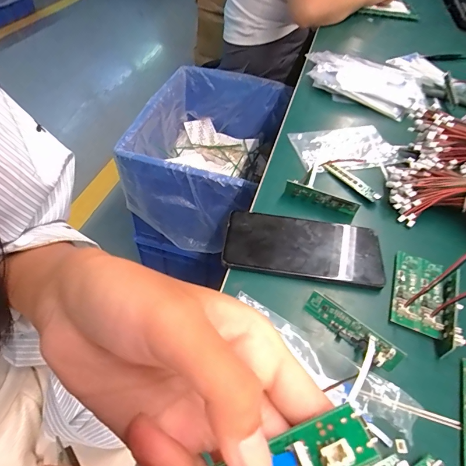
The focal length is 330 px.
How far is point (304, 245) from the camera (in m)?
0.321
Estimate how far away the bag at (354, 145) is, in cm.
44.1
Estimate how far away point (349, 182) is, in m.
0.395
